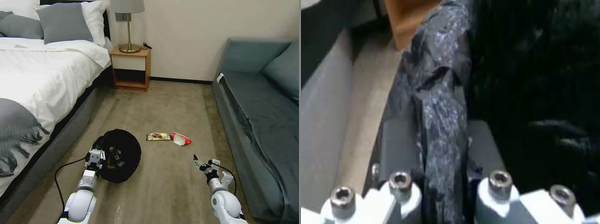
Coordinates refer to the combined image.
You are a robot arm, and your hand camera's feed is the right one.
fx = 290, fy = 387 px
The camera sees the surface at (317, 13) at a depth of 0.76 metres.
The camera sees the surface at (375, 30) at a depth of 1.52 metres.
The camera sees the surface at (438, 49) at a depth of 0.13 metres.
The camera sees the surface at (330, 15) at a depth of 0.84 metres.
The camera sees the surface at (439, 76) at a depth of 0.12 metres.
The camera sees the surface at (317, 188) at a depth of 0.60 metres.
